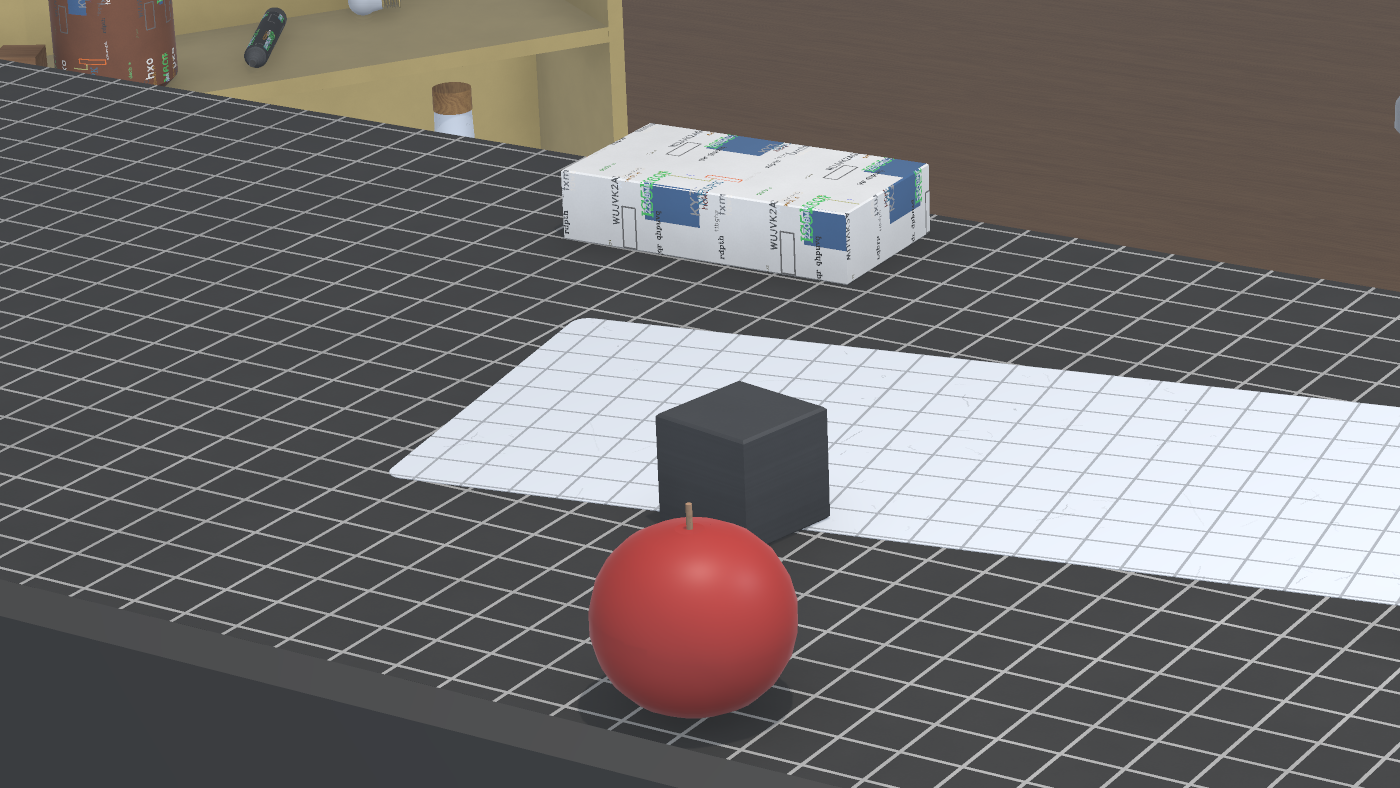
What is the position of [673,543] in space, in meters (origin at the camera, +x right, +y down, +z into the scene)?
(-0.010, 0.056, 1.629)

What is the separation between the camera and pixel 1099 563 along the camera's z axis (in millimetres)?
1776

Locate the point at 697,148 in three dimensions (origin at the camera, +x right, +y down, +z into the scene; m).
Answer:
(-0.001, -0.124, 2.191)

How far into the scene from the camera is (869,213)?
210.9cm

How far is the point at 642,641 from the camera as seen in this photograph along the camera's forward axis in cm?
161.7

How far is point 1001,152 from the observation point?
4.774m

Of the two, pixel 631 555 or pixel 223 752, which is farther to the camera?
pixel 631 555

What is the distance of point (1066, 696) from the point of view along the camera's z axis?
165.9cm

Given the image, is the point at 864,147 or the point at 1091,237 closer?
the point at 1091,237

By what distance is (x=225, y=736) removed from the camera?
46.99 inches

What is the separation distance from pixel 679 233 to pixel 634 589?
0.544 meters

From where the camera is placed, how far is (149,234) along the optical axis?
2212mm

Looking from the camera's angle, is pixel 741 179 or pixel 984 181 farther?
pixel 984 181

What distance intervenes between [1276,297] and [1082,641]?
404mm

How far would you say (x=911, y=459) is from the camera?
1889 mm

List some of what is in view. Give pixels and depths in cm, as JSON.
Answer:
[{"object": "box", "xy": [747, 202], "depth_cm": 211.5}]

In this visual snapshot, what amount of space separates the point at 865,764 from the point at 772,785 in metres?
0.506

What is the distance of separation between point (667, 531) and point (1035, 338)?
1.405ft
